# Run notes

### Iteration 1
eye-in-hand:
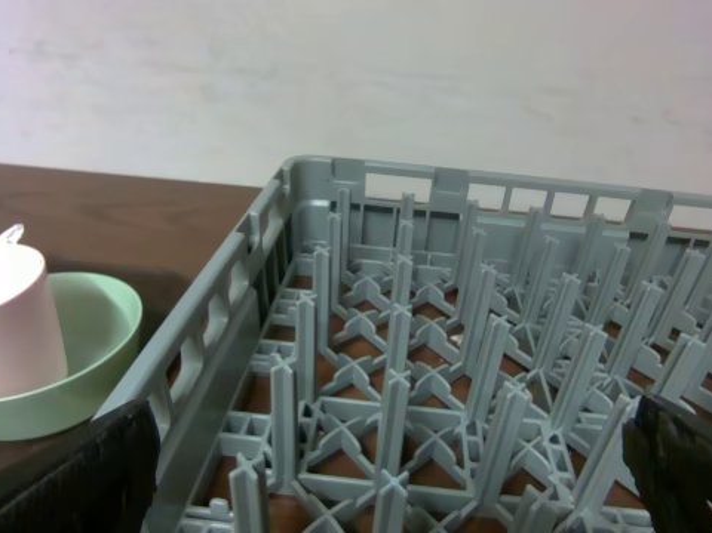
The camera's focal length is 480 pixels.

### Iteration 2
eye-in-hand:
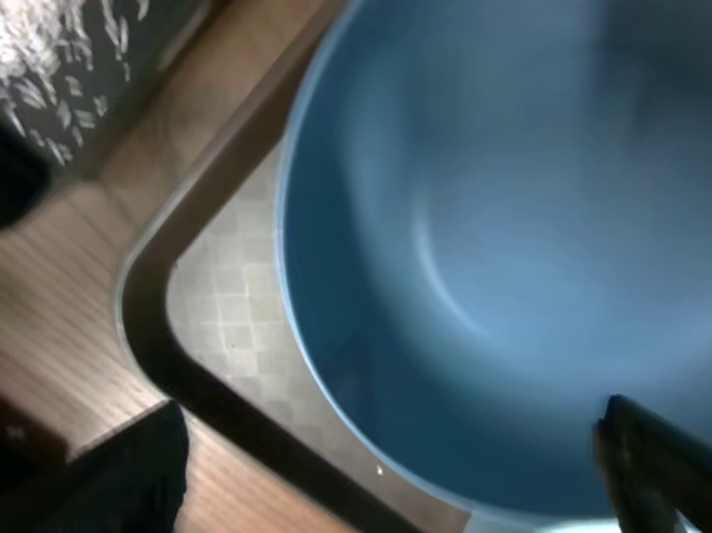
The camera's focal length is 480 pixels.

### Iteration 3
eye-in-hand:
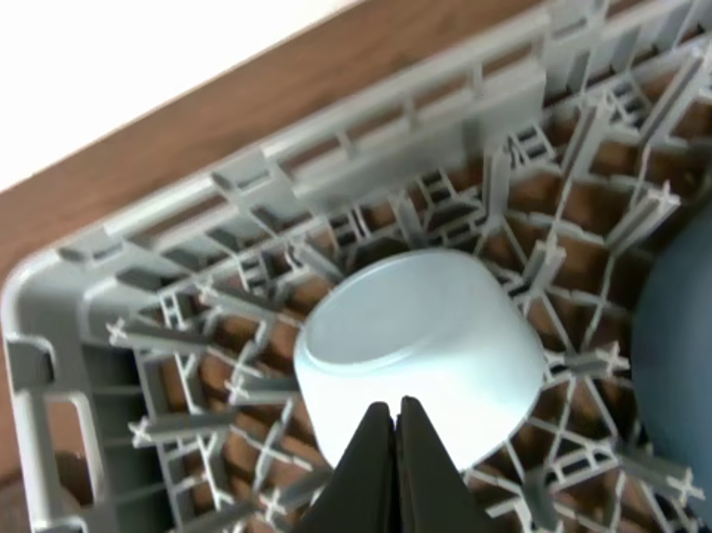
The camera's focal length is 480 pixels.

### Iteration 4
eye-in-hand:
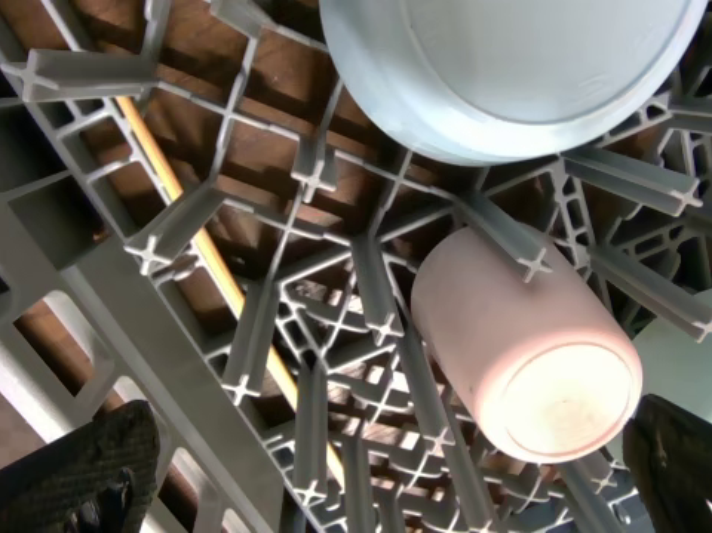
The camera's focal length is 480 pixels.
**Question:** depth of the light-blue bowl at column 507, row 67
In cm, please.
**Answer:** 12.7

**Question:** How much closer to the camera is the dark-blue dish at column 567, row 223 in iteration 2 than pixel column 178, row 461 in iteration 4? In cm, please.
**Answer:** 3.1

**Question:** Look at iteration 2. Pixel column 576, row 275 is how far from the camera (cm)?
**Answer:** 18.3

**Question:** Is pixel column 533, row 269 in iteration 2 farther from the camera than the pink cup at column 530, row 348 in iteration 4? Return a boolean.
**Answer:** true

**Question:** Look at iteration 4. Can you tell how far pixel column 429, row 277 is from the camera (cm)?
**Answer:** 20.8

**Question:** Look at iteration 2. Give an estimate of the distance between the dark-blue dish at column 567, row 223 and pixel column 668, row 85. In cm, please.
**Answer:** 5.6

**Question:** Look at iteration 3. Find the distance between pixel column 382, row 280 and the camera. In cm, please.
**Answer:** 23.2

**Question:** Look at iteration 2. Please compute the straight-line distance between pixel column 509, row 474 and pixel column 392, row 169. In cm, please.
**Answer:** 12.0

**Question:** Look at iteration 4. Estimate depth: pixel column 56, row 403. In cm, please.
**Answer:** 15.7

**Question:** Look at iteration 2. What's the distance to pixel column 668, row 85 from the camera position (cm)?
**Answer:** 15.6

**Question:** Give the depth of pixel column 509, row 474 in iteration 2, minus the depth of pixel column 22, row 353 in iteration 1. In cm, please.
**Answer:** -9.0

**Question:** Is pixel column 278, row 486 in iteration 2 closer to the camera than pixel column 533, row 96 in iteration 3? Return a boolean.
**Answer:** true

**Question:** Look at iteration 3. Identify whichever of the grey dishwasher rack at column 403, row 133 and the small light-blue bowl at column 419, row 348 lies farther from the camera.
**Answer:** grey dishwasher rack

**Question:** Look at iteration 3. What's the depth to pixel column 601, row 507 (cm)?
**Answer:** 24.9

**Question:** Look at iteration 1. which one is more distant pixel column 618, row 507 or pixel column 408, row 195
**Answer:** pixel column 408, row 195

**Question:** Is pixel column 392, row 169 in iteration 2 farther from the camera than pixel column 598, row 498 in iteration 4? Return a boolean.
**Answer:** false

